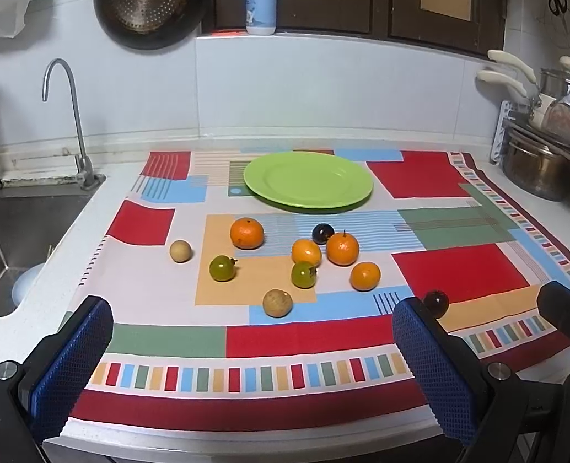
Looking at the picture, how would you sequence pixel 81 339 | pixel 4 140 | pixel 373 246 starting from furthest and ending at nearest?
1. pixel 4 140
2. pixel 373 246
3. pixel 81 339

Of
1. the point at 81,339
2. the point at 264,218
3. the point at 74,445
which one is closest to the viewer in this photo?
the point at 81,339

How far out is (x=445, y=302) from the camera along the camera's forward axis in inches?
12.68

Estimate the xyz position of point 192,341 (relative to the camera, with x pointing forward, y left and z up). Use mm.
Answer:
(294, 83, -103)

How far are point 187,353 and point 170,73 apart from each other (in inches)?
20.42

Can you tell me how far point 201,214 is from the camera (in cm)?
48.3

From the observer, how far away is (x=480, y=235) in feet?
1.523

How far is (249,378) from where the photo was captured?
10.49 inches

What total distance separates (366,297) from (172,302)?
0.205 meters

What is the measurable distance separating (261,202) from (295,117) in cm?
23.5

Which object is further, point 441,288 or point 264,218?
point 264,218

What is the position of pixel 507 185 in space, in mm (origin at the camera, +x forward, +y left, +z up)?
(638, -503, 90)

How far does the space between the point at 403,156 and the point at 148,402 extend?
65.1 centimetres

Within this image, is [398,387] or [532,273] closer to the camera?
[398,387]

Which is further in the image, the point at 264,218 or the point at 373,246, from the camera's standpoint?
the point at 264,218

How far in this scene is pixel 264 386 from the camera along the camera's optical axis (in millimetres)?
261

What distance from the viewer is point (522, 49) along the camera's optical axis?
59.9 centimetres

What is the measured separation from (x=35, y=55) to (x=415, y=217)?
79.2cm

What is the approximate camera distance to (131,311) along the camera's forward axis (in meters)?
0.315

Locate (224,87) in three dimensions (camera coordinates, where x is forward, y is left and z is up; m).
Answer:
(0.600, 0.113, 0.276)

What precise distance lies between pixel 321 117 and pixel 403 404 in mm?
559

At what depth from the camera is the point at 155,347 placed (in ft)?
0.927

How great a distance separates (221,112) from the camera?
62.8 cm
